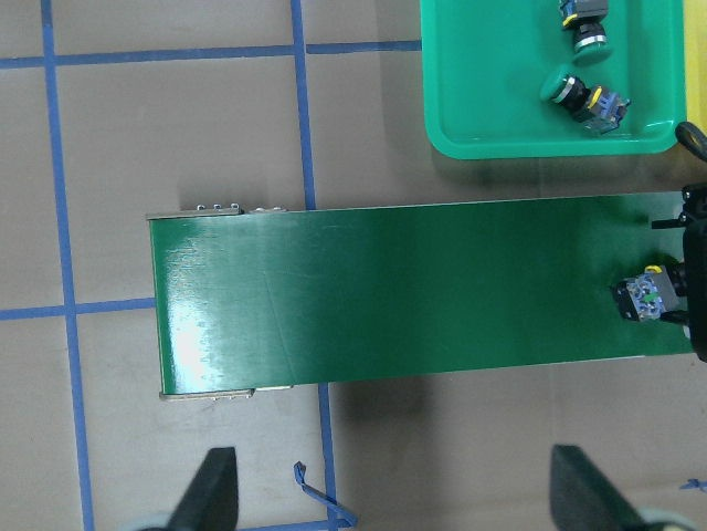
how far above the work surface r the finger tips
35.9 centimeters
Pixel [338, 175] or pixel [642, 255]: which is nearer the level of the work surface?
Pixel [338, 175]
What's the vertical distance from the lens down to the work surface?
51.7 centimeters
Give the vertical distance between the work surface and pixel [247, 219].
7.5 centimeters
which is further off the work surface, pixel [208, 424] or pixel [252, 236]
Pixel [252, 236]
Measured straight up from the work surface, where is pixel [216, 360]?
7.4 centimeters
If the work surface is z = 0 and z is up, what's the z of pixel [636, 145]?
2.8 centimeters
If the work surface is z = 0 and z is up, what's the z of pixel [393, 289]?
7.5 centimeters
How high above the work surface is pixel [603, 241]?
7.4 centimeters
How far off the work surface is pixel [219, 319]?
7.4 centimeters
